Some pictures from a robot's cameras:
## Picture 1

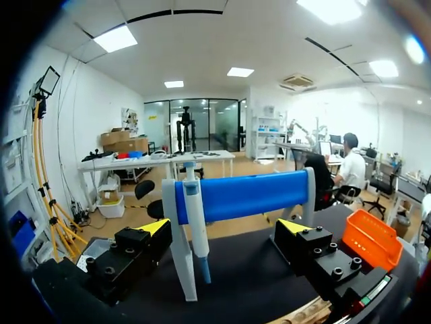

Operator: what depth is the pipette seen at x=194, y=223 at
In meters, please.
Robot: approximately 0.19 m
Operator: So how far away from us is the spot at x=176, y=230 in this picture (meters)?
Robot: approximately 0.20 m
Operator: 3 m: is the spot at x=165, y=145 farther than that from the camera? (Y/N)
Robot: Y
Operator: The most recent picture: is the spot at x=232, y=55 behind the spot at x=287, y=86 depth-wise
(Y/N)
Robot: N
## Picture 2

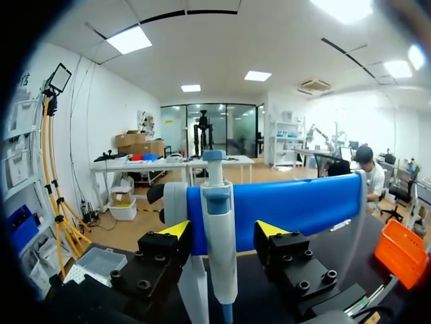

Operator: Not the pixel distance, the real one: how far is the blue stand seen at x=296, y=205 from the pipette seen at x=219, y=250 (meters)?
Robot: approximately 0.09 m
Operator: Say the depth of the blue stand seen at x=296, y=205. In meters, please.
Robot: approximately 0.13 m
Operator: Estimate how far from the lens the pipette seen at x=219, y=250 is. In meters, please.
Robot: approximately 0.09 m
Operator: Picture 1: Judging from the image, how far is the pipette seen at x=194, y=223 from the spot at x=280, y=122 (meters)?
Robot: approximately 5.13 m
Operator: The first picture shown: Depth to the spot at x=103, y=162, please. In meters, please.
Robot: approximately 1.42 m
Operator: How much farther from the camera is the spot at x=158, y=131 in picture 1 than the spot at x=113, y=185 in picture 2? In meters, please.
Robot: 3.00 m
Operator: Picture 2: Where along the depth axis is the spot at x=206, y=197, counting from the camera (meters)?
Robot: approximately 0.10 m
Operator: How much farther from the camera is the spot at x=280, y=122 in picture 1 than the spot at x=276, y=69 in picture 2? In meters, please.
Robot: 2.02 m
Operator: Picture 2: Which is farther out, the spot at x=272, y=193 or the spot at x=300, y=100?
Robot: the spot at x=300, y=100
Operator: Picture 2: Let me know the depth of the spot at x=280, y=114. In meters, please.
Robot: approximately 4.22 m
